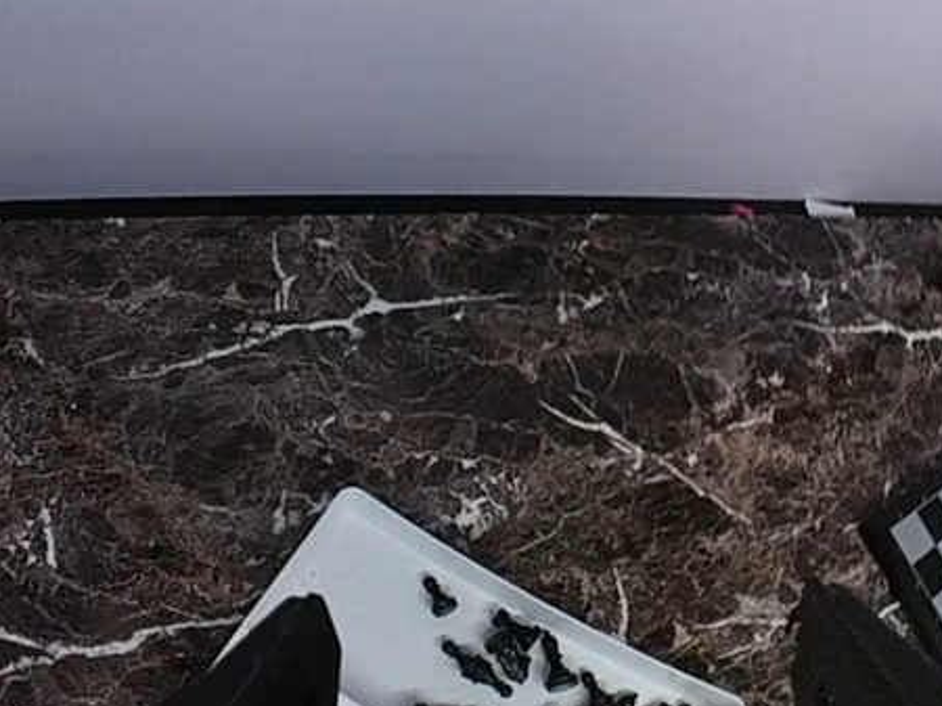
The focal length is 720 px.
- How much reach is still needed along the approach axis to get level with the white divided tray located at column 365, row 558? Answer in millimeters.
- Something like 216 mm.
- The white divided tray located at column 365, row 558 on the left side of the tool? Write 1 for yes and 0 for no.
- 1
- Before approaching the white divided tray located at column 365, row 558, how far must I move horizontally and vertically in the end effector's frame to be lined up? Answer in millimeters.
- Go 111 mm left and 232 mm down.
